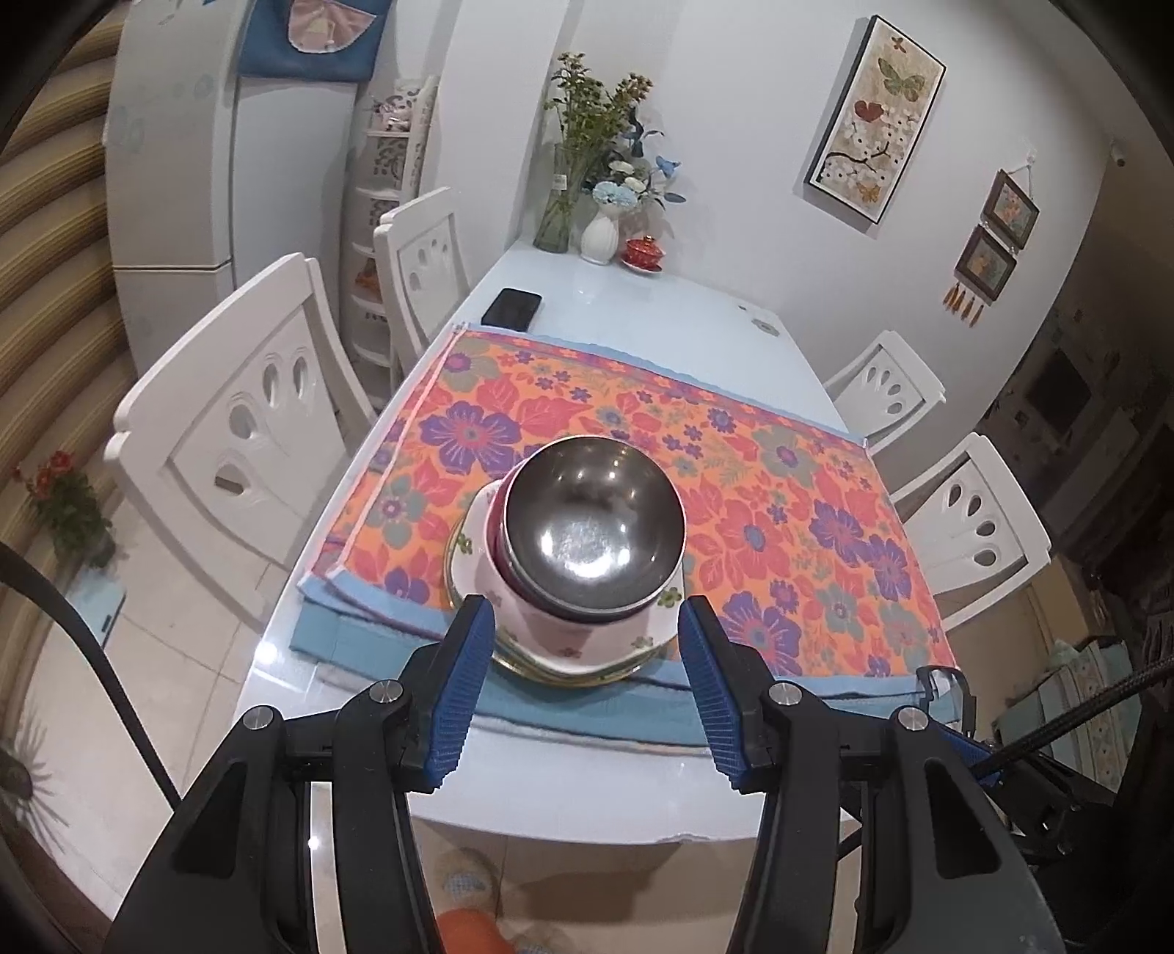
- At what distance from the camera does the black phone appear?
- Around 0.743 metres.
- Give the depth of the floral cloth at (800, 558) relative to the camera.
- I'd estimate 0.491 metres.
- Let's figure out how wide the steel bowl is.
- 0.119 metres wide.
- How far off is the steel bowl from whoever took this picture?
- It's 0.302 metres away.
